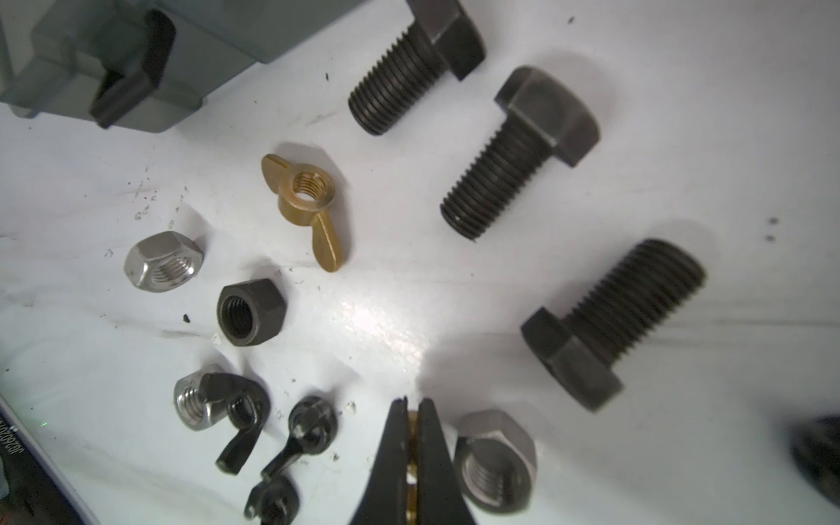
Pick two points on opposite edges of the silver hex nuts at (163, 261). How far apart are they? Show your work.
Actual span ≈ 2.4 cm
Opposite edges: (150, 236), (176, 287)
Apparent span = √((176 - 150)² + (287 - 236)²) = 57 px
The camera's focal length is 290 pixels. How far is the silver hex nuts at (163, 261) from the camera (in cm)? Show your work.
Distance from the camera = focal length · actual span / apparent span = 290 · 2.4 / 57 = 12.2 cm
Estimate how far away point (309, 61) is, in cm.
11.0
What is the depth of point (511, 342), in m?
0.10
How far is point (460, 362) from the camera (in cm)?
10.1
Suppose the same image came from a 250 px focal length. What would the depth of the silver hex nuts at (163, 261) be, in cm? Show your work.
Distance from the camera = focal length · actual span / apparent span = 250 · 2.4 / 57 = 10.5 cm
